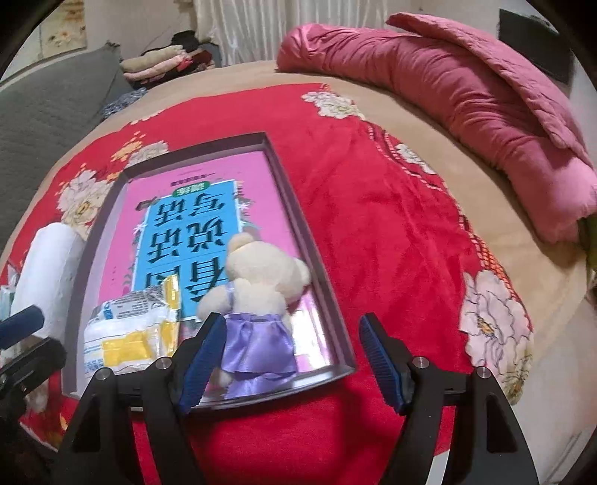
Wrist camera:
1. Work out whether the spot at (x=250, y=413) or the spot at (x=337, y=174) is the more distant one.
spot at (x=337, y=174)
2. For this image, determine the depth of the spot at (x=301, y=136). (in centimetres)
33.3
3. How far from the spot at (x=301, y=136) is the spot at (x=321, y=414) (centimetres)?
35.9
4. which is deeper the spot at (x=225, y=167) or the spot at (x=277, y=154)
spot at (x=225, y=167)
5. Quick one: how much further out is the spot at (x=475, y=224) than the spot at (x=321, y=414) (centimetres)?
9.8
